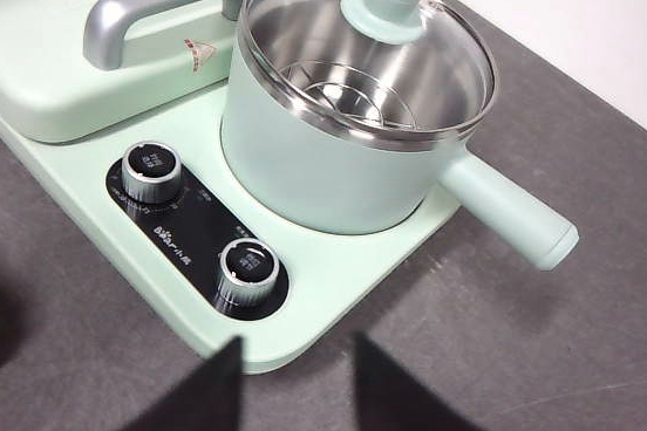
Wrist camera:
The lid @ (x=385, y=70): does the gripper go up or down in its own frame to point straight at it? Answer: up
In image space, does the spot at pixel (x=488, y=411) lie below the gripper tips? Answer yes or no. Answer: yes
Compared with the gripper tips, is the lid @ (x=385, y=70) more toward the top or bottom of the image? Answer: top
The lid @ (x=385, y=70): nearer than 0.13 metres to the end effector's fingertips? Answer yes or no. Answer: no
